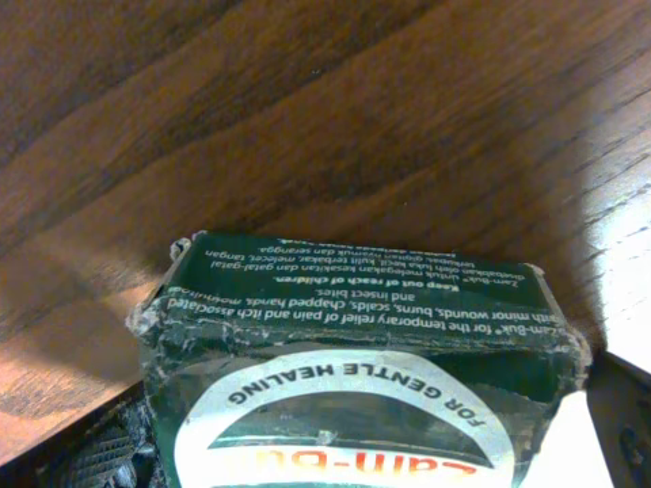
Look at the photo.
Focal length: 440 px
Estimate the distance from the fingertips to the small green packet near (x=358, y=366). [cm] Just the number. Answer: 3.7
